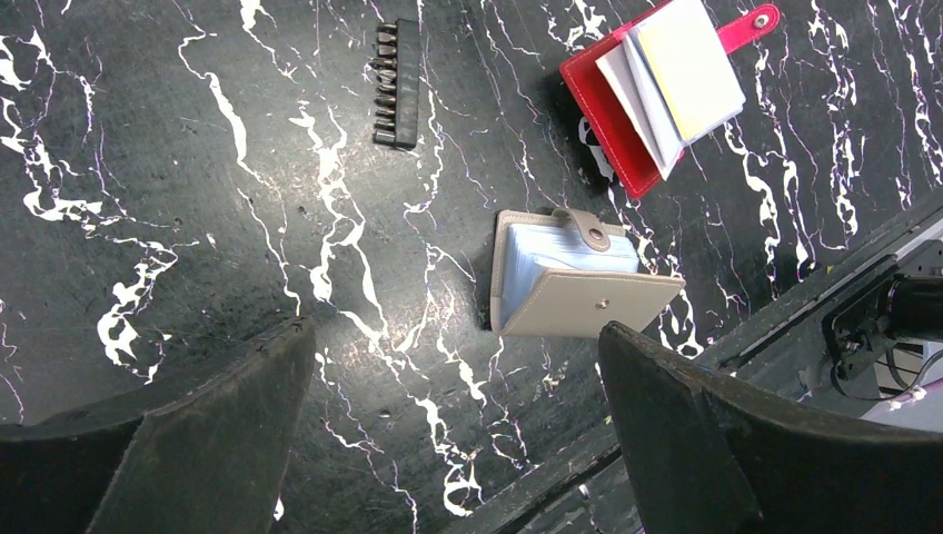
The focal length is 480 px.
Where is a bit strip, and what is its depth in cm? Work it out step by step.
Position in the image: (396, 83)
Edges: (378, 82), (418, 84)
Size in the image = sqrt((418 - 378)^2 + (84 - 82)^2) = 40 px
Real size: about 2.4 cm
Depth = focal length * real size / size in the image = 480 * 2.4 / 40 = 28.8 cm
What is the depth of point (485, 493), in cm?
33.0
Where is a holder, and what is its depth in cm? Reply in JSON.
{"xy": [656, 89], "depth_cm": 34.7}
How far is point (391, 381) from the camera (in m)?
0.303
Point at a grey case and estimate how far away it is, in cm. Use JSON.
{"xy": [573, 289], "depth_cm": 28.0}
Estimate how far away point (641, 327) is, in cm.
33.1
